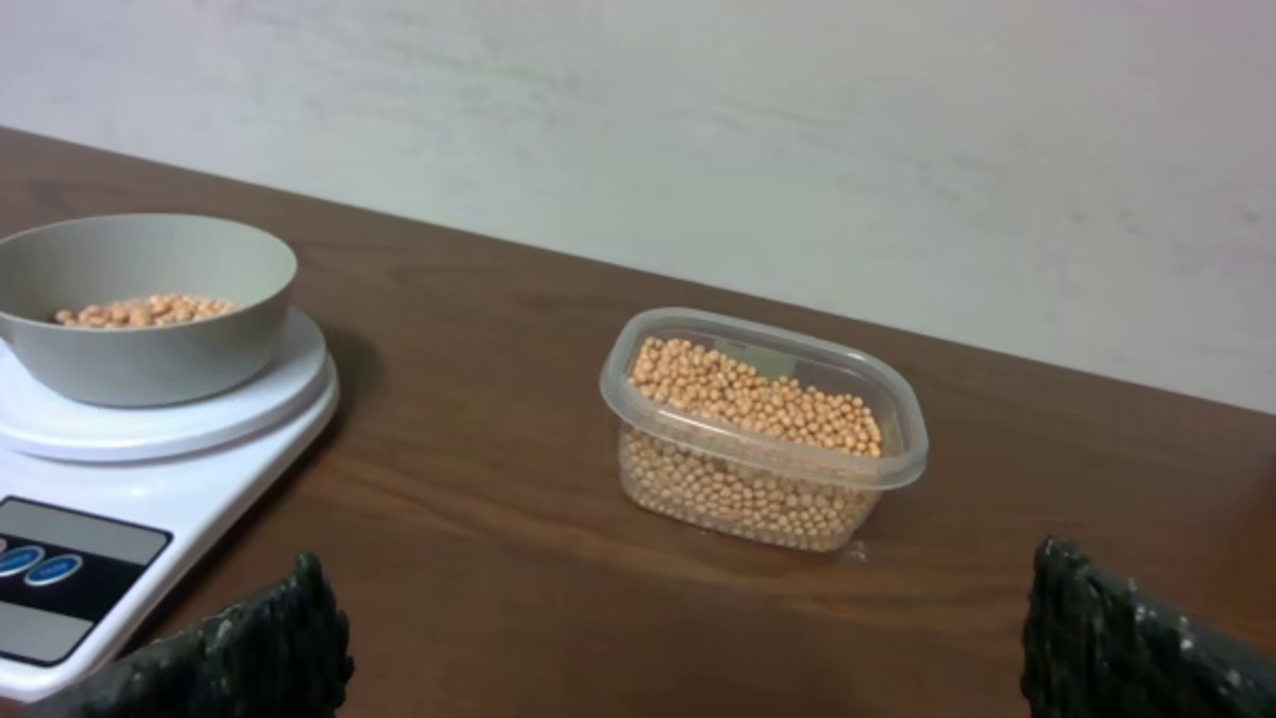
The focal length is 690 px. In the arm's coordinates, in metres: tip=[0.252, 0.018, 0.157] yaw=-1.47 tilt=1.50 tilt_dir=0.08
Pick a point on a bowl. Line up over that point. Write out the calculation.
Bowl: at (84, 263)
Spot straight below the gripper: below the image
Offset right in the image ≈ -0.273 m
Offset up in the image ≈ 0.249 m
Image right, in the arm's axes = (cos(yaw), sin(yaw)) = (cos(-1.47), sin(-1.47)) = (0.101, -0.995)
Image up, in the arm's axes = (-sin(yaw), cos(yaw)) = (0.995, 0.101)
Move = offset right * image right + offset up * image up = -0.273 * (0.101, -0.995) + 0.249 * (0.995, 0.101) = (0.220, 0.297) m
Goal = tip + move = (0.252, 0.018) + (0.220, 0.297) = (0.472, 0.315) m
Distance to move = sqrt(0.220^2 + 0.297^2) = 0.370 m
Lined up already (within 0.02 m)? 0.370 >= 0.02, so no
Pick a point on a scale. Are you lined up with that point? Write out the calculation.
Scale: at (131, 482)
Spot straight below the gripper: below the image
Offset right in the image ≈ -0.203 m
Offset up in the image ≈ 0.159 m
Image right, in the arm's axes = (cos(yaw), sin(yaw)) = (cos(-1.47), sin(-1.47)) = (0.101, -0.995)
Image up, in the arm's axes = (-sin(yaw), cos(yaw)) = (0.995, 0.101)
Move = offset right * image right + offset up * image up = -0.203 * (0.101, -0.995) + 0.159 * (0.995, 0.101) = (0.138, 0.218) m
Goal = tip + move = (0.252, 0.018) + (0.138, 0.218) = (0.390, 0.236) m
Distance to move = sqrt(0.138^2 + 0.218^2) = 0.258 m
Lined up (within 0.02 m)? 0.258 >= 0.02, so no
